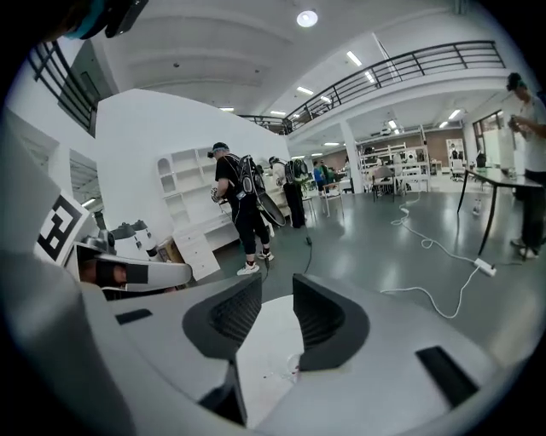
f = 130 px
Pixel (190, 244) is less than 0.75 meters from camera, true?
no
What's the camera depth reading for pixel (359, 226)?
About 2.02 meters from the camera.
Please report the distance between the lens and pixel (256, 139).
Maybe 2.80 meters.
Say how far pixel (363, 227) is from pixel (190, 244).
The distance is about 2.75 meters.
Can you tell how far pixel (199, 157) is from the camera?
That's 2.04 meters.
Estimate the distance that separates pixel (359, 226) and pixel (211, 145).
My estimate is 3.13 meters.
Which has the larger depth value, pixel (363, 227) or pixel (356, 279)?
Farther: pixel (363, 227)
